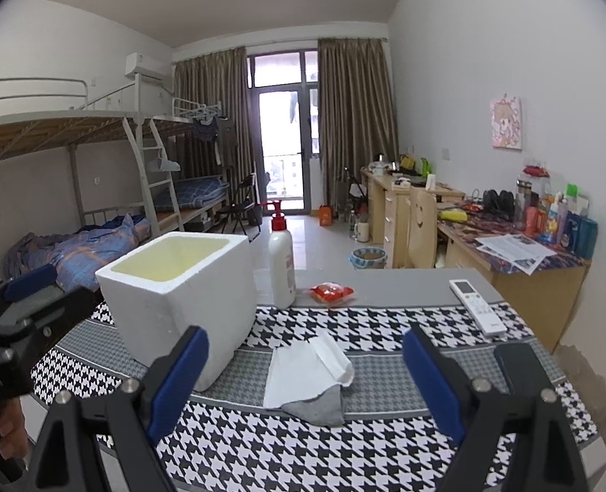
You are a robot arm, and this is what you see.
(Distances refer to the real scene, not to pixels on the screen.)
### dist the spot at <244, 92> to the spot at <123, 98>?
177 cm

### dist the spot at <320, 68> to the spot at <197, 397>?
406 cm

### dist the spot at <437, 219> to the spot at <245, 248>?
93 cm

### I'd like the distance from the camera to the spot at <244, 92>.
347 cm

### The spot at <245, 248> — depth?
39 cm

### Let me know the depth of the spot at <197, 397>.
30 cm

